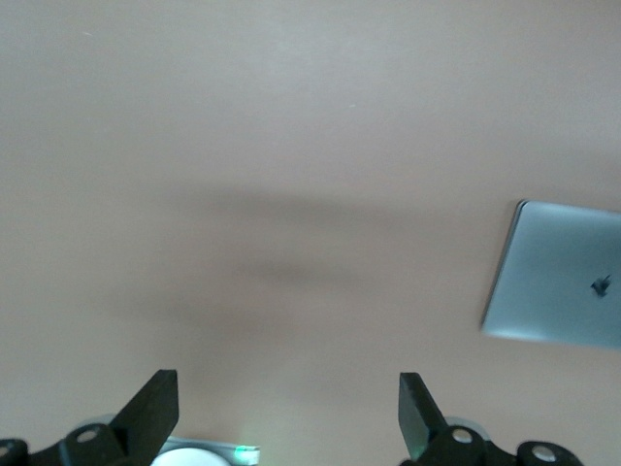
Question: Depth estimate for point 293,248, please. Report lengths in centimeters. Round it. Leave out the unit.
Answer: 53

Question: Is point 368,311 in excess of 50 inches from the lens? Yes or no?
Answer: No.

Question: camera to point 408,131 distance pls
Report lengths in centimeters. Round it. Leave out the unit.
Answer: 49

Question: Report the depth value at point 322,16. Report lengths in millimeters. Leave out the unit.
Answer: 446

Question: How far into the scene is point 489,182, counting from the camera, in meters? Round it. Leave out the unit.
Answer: 0.51

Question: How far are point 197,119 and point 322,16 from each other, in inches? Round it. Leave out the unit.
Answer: 8

